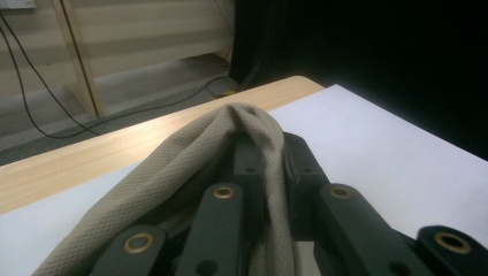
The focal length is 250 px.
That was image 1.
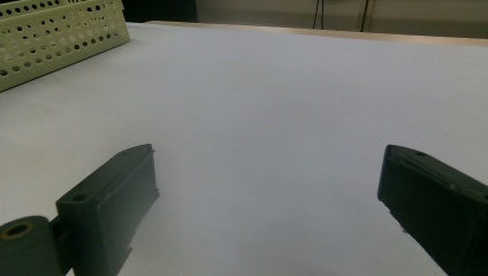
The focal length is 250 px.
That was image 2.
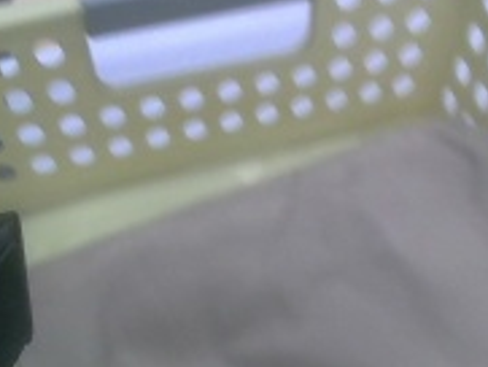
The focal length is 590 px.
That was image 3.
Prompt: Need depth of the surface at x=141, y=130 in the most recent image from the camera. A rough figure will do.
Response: 224 mm

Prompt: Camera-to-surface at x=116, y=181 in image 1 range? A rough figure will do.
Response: 289 mm

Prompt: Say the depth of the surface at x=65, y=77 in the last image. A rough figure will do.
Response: 198 mm

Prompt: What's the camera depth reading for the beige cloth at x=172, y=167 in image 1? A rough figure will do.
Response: 84 mm

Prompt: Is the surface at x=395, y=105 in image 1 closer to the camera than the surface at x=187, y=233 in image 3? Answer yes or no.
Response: No

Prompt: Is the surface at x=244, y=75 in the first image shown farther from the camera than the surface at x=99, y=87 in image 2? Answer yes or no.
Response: Yes

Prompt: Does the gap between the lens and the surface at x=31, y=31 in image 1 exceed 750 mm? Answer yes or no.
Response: Yes

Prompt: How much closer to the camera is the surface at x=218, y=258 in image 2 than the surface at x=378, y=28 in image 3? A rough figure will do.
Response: 87 mm

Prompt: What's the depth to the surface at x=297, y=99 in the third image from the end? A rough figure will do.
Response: 519 mm

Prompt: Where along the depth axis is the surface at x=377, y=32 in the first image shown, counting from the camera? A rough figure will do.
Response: 984 mm

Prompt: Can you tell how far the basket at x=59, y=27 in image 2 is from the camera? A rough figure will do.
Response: 373 mm

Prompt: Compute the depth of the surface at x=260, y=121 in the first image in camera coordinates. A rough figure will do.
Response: 96 mm

